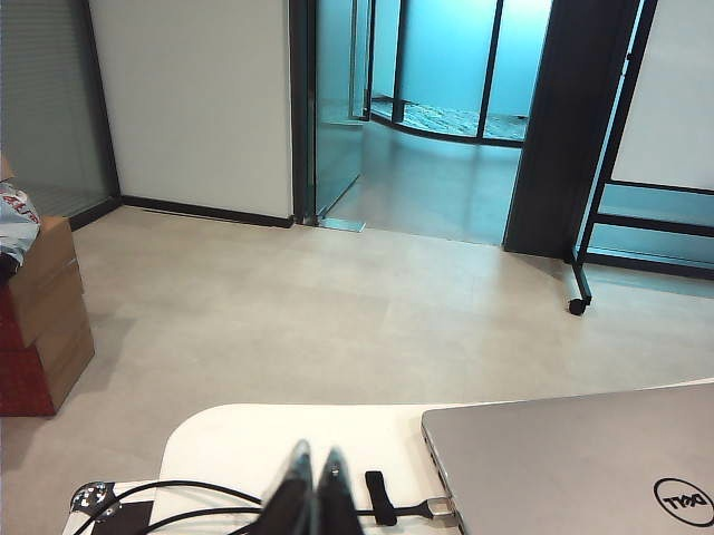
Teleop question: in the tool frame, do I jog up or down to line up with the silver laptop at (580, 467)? Down.
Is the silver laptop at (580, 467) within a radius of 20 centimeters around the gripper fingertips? No.
